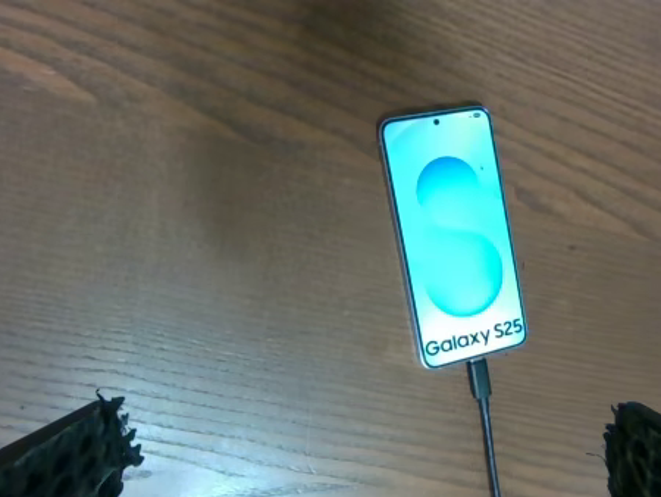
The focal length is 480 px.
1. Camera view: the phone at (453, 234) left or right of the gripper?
Right
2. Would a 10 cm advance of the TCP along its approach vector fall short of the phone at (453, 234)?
Yes
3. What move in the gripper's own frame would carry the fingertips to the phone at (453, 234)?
Right by 5.6 cm, down by 3.4 cm, forward by 18.6 cm
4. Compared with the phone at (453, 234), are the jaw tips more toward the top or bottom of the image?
Bottom
